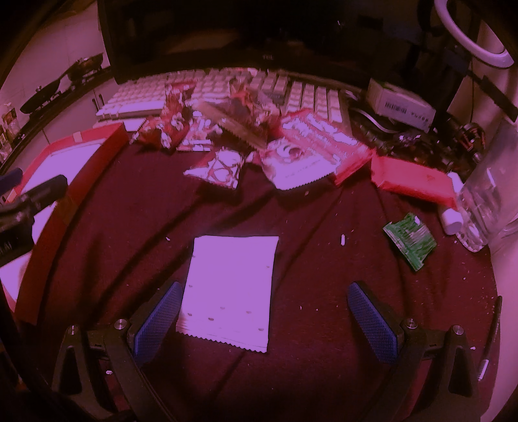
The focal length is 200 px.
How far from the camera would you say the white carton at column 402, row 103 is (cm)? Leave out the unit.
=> 19.4
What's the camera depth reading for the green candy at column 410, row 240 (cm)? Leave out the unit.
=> 12.4
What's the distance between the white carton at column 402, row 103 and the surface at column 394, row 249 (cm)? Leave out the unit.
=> 22.0
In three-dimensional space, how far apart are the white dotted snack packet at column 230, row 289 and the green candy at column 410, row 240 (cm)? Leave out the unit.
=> 13.6
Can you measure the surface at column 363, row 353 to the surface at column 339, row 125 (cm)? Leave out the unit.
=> 23.6
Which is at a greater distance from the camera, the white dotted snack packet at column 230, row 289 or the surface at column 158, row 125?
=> surface at column 158, row 125
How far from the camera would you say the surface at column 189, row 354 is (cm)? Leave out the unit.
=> 9.1
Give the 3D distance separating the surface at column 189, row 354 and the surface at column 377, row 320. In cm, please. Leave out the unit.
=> 10.1
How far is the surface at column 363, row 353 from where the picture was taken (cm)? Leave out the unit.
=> 9.3
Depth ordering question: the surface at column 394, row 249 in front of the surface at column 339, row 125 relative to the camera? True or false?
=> True
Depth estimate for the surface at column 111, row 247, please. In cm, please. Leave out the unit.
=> 12.4
